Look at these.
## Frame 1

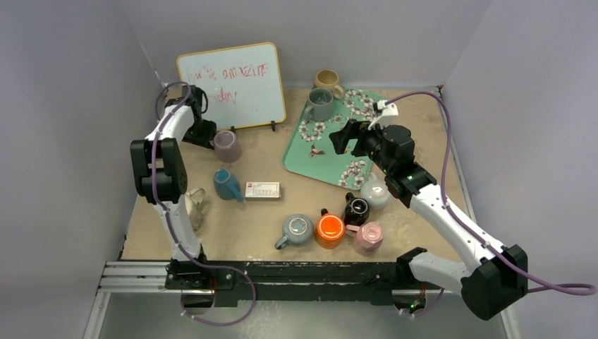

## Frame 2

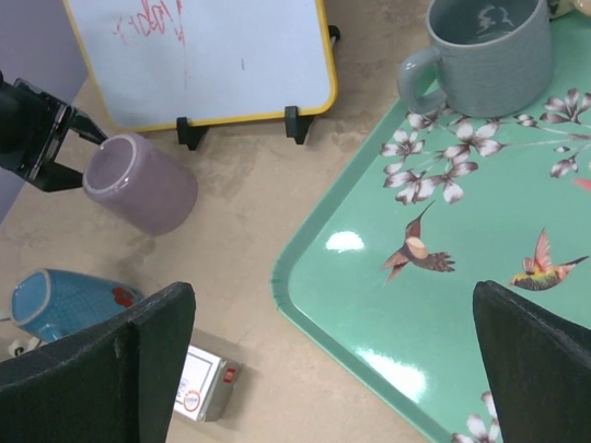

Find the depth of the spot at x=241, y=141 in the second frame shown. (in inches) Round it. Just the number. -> 22
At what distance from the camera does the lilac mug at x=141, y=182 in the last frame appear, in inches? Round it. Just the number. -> 20
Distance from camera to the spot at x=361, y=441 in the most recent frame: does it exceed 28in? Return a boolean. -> false
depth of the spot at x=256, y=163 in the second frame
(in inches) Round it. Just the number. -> 21
